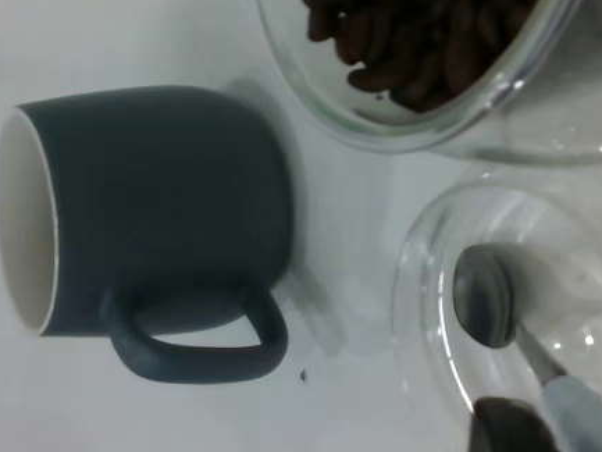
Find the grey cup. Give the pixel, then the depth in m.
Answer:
(164, 220), 0.267 m

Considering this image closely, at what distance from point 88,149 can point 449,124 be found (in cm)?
16.1

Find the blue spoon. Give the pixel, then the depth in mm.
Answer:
(484, 298), 226 mm

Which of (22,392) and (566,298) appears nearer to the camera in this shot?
(566,298)

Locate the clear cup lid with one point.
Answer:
(426, 303)

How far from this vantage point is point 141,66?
0.399 m

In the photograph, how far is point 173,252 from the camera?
269 millimetres

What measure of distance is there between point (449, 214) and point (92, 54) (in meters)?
0.273

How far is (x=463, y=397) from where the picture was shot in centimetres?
24.2

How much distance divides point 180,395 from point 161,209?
0.157 meters

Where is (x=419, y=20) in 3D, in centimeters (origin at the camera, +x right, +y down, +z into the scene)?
(2.0, -3.6, 14.8)

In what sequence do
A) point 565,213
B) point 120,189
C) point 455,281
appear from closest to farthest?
point 565,213, point 455,281, point 120,189

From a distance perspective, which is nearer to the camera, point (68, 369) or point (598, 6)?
point (598, 6)

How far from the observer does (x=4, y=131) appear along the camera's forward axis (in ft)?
0.952

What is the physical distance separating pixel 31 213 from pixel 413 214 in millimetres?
146

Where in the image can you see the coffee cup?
[592, 95]

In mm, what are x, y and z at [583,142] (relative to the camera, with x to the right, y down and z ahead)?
(62, -18, 192)

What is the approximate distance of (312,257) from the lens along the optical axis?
297 mm

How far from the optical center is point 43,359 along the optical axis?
575 millimetres

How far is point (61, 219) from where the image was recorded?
9.84 inches

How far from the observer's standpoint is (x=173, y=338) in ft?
1.296
